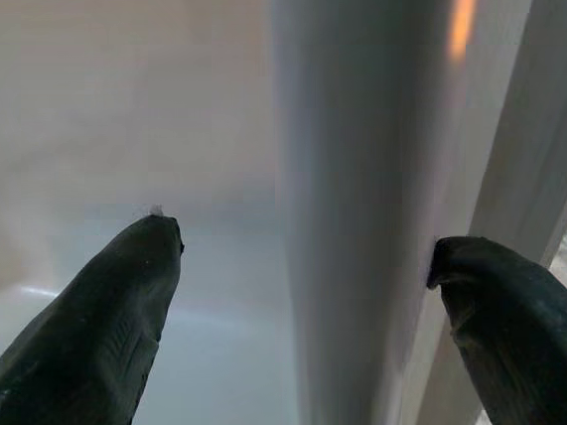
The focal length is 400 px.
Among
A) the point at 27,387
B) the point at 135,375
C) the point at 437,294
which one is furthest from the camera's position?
the point at 437,294

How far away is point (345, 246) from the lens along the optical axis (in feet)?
0.24

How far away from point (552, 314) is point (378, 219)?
0.03 meters

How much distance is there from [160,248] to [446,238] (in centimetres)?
5.9

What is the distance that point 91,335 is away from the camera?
5.9cm

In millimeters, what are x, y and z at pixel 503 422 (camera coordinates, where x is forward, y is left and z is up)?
(70, -38, -36)

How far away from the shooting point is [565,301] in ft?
0.21

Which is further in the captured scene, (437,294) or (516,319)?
(437,294)

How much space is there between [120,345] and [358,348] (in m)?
0.04

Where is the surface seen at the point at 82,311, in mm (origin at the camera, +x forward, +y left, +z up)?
(60, 31, -15)

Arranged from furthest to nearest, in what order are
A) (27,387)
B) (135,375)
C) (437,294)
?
(437,294) > (135,375) > (27,387)

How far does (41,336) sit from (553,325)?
0.254 ft

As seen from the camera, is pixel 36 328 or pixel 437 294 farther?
pixel 437 294

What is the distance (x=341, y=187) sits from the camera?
68 millimetres

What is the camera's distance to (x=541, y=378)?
6.7 centimetres

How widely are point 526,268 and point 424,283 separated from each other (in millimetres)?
20

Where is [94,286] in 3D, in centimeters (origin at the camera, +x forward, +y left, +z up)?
(6.4, 3.1, -1.2)

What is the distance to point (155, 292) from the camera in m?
0.07

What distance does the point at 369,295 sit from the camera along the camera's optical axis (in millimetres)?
75

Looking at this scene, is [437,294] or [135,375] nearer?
[135,375]

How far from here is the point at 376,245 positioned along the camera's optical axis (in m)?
0.07

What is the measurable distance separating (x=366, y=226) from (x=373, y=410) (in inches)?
1.71

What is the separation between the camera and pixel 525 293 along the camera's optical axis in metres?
0.07
